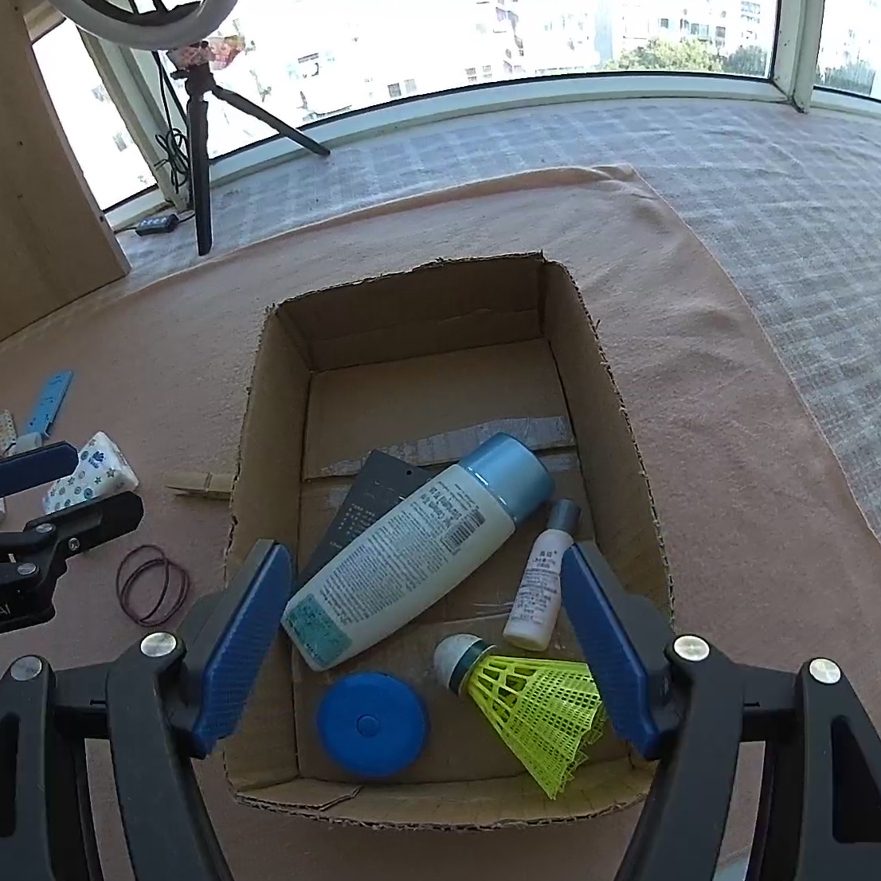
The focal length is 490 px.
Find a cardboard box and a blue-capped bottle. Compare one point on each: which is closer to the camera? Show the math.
Cardboard box: at (253, 424), depth ≈ 23.4 cm
Blue-capped bottle: at (413, 552), depth ≈ 21.1 cm
Comparison: 21.1 < 23.4
Closer: blue-capped bottle
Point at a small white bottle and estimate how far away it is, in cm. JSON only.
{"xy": [540, 584], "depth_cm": 19.9}
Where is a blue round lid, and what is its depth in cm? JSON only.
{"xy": [372, 725], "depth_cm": 18.3}
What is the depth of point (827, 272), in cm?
29.8
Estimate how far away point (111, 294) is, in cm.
45.7
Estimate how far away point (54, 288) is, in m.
0.456
